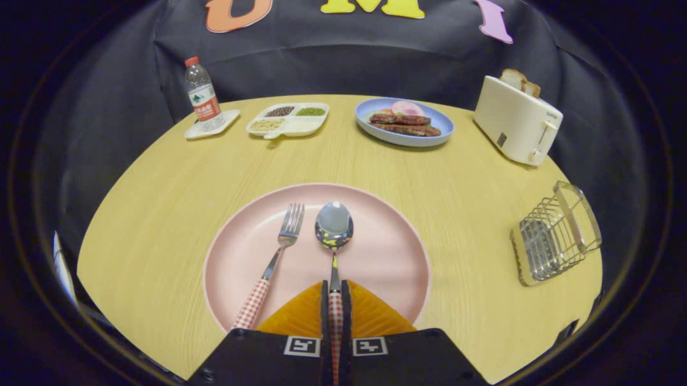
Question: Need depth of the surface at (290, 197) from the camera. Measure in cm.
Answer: ~22.3cm

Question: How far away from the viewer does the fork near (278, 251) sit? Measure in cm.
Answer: ~18.7cm

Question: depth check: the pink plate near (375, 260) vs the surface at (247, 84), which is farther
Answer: the surface at (247, 84)

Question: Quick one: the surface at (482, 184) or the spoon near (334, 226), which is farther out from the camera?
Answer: the surface at (482, 184)

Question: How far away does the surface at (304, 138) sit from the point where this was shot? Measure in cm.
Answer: ~35.5cm

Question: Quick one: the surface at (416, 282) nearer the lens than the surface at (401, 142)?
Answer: yes

